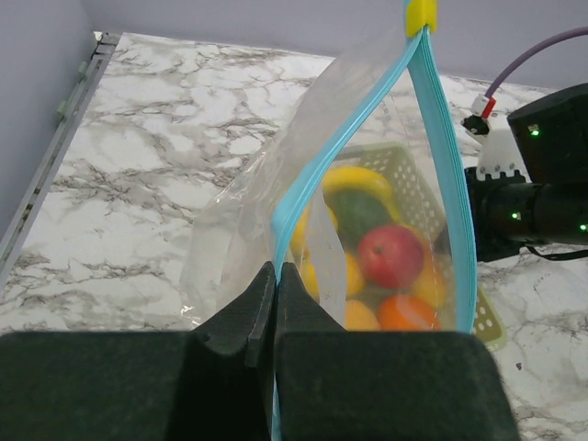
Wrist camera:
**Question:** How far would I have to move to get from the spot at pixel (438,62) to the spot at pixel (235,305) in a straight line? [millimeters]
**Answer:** 788

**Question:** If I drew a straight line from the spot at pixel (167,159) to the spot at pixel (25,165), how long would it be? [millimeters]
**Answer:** 206

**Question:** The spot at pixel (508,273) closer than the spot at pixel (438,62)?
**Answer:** Yes.

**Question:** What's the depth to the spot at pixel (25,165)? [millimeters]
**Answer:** 528

